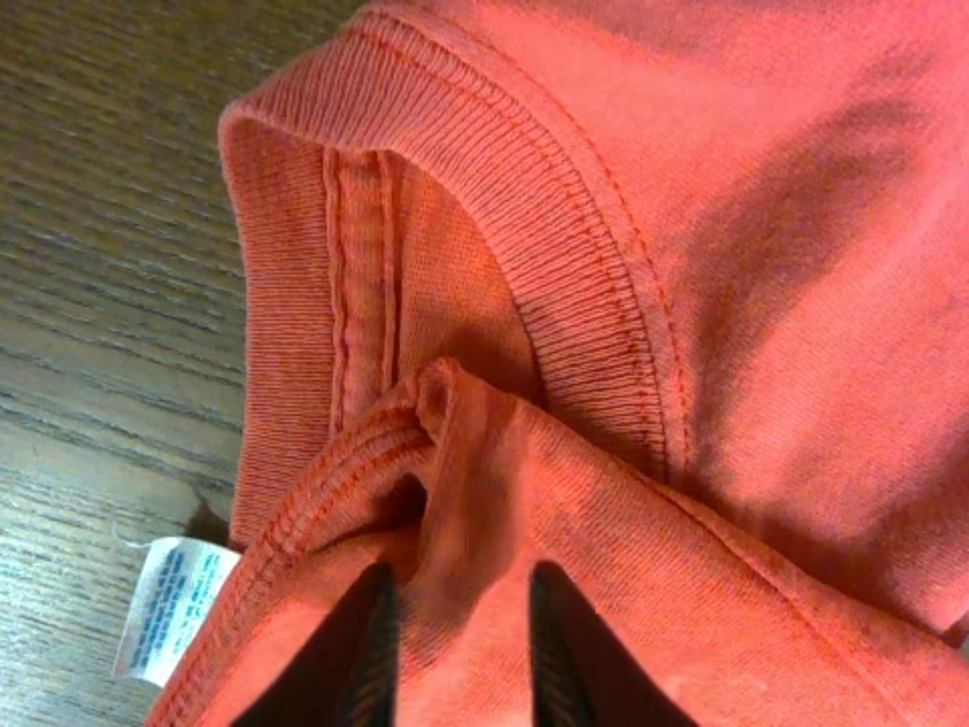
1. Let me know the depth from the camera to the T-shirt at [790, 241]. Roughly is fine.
11 cm.
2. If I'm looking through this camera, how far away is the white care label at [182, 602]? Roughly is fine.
12 cm.
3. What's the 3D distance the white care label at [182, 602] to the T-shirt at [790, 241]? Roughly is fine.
13 cm.
